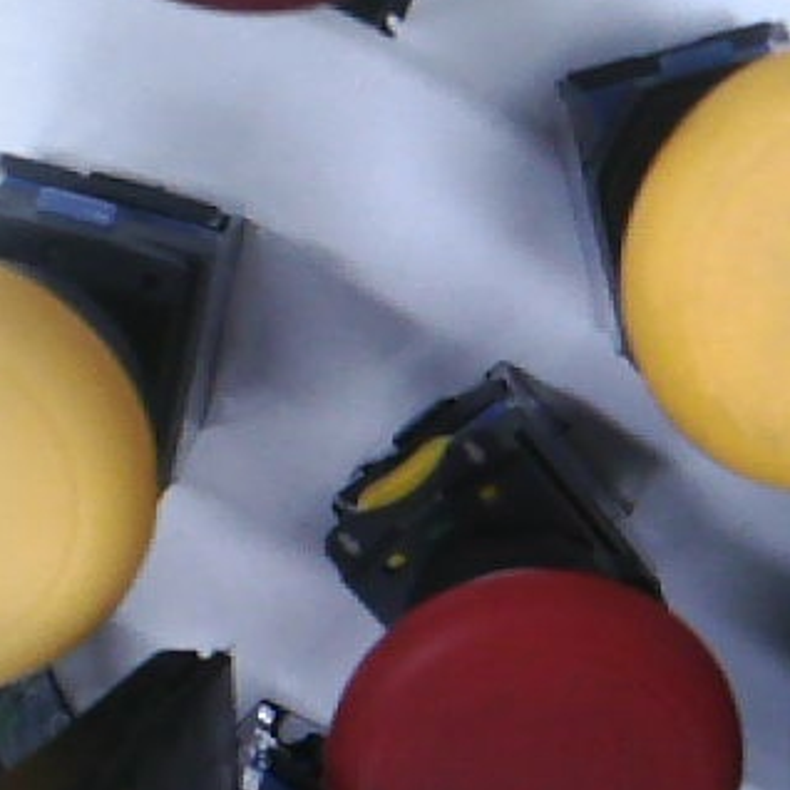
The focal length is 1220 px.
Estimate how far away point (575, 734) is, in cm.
10.9
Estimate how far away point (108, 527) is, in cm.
10.0
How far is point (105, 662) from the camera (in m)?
0.185
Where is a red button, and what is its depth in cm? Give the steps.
Position in the image: (532, 749)
Edge pixels: (329, 763), (739, 763)
Apparent span = 739 - 329 = 410 px
Real span ≈ 3.8 cm
Distance from the camera = focal length × real span / apparent span = 1220 × 3.8 / 410 = 11.3 cm
